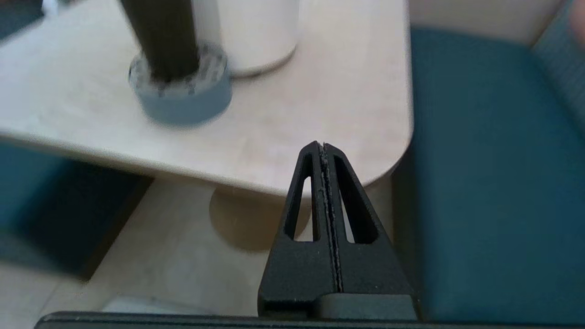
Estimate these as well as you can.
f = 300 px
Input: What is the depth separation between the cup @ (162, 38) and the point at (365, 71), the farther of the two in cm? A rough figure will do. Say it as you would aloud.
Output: fourteen centimetres
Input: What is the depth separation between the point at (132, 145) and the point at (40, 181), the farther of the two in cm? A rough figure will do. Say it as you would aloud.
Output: thirty-four centimetres
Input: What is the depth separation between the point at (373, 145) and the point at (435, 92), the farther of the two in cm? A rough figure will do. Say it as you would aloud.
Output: sixty centimetres
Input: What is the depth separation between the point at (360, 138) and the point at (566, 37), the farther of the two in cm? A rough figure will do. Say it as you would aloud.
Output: sixty-four centimetres
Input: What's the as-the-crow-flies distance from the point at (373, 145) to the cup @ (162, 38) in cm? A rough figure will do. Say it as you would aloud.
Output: twenty-seven centimetres
